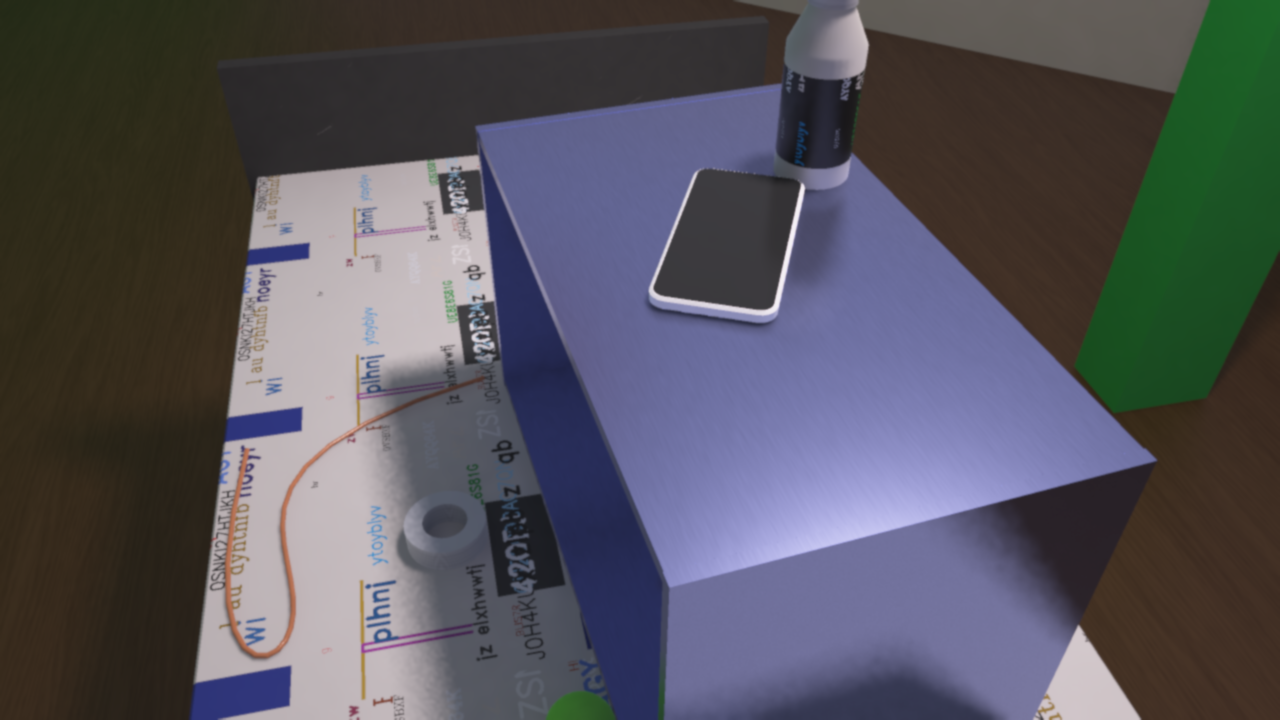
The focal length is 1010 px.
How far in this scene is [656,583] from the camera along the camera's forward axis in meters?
0.693

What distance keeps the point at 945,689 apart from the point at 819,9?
389mm

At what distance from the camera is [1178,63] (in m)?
2.915

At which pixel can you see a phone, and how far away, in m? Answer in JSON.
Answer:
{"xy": [729, 246], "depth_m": 0.585}

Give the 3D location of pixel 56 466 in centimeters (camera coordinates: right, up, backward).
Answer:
(-103.1, -18.8, -178.7)

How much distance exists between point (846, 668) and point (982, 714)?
0.451 feet

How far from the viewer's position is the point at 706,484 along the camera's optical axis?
453 millimetres

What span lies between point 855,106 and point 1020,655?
33.4 cm

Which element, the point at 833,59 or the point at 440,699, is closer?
the point at 833,59

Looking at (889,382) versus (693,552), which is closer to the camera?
(693,552)

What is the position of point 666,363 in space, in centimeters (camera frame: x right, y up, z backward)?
(1.4, -0.2, -51.7)

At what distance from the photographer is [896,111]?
9.395ft

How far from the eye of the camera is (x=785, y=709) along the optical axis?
50.4 cm

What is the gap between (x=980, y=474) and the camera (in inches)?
18.07

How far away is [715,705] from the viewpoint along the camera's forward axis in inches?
18.90

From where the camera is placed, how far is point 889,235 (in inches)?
24.01

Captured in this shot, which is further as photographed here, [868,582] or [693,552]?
[868,582]

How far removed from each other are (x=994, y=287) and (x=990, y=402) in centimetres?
183.3
